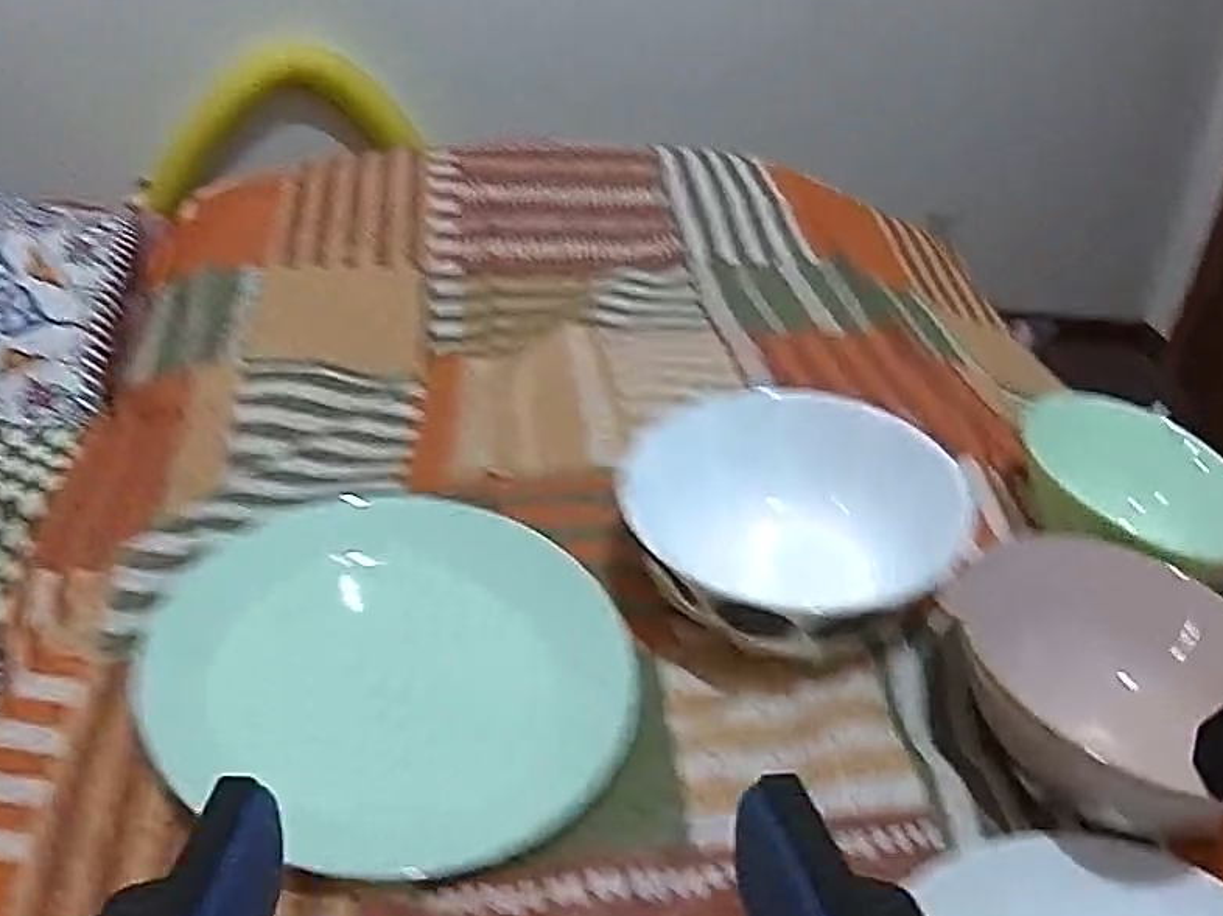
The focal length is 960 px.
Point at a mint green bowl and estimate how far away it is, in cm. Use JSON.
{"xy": [1144, 479], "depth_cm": 43.8}
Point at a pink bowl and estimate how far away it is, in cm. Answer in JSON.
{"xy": [1119, 667], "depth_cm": 33.8}
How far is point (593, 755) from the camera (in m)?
0.323
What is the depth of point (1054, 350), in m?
2.016
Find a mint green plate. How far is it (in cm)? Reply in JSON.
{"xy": [389, 683], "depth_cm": 35.6}
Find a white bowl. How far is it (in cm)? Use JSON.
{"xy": [792, 509], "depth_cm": 42.4}
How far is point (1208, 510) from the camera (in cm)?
40.9
